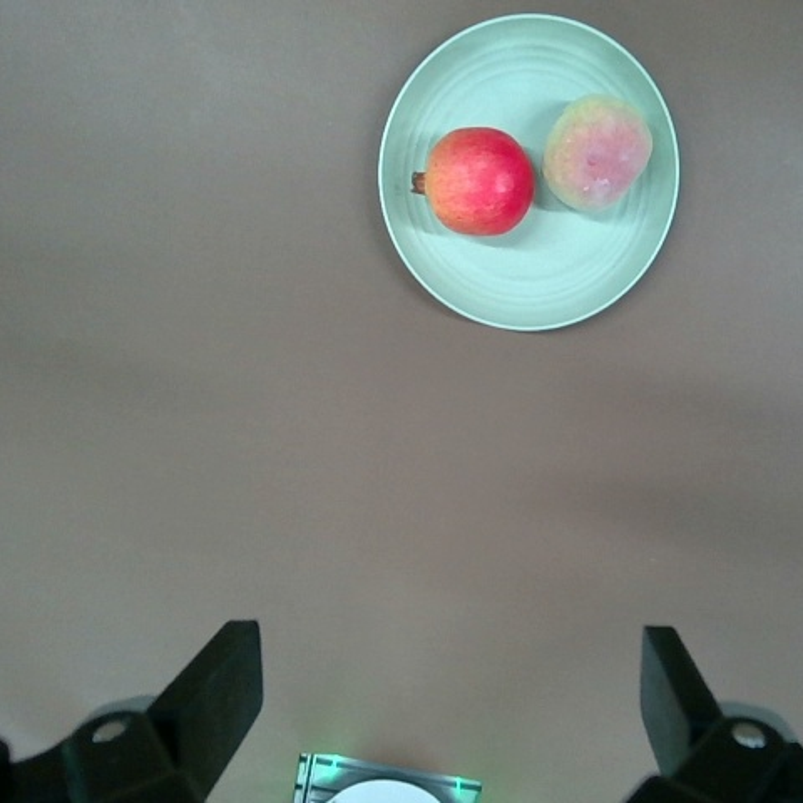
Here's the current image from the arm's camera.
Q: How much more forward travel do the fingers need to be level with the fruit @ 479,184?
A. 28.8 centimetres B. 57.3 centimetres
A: A
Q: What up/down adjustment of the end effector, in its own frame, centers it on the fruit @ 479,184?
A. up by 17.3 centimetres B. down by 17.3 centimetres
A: A
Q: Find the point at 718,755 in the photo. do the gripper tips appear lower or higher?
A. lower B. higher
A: B
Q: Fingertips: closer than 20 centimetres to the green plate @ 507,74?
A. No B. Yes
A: A
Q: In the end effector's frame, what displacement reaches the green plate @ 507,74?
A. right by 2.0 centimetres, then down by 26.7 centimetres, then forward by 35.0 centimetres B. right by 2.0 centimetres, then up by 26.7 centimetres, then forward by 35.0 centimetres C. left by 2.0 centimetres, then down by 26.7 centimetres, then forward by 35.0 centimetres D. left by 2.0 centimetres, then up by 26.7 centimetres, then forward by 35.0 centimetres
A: B
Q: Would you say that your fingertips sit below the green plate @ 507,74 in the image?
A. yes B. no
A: A
